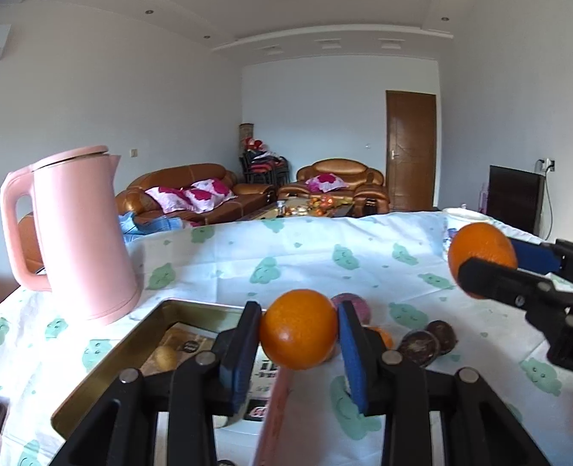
Taking the pink kettle near (79, 236) as the closer one, how much farther is the surface at (283, 136) in m? Round it.
=> about 4.2 meters
how far the gold tin tray near (106, 373) from the small orange near (298, 328)
Use m. Round it.
=> about 0.2 meters
Please identify which of the small orange near (298, 328) and the gold tin tray near (106, 373) is nearest the camera.
=> the small orange
The surface at (414, 237) and the surface at (390, 97): which of them is farther from the lens?
=> the surface at (390, 97)
is the surface at (144, 89) more distant from the lens than the surface at (303, 42)
=> no
what depth is the surface at (235, 21) at
Use m. Round it.
=> about 2.7 meters
